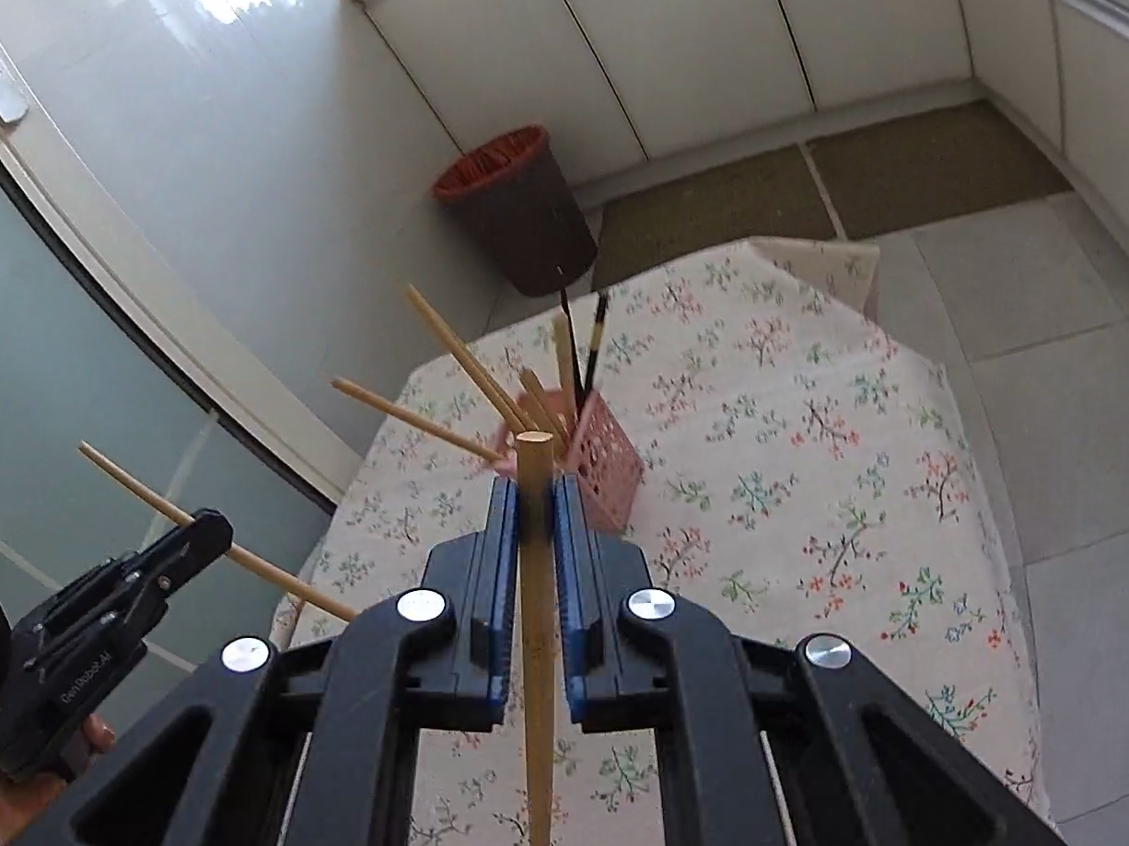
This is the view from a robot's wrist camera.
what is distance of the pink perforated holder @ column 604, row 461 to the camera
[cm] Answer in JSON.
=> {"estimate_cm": 41}
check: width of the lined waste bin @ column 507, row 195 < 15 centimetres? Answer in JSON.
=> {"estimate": false}
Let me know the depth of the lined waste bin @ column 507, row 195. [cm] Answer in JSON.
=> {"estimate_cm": 103}
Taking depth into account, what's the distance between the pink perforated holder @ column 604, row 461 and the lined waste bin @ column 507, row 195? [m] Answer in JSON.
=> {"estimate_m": 0.74}
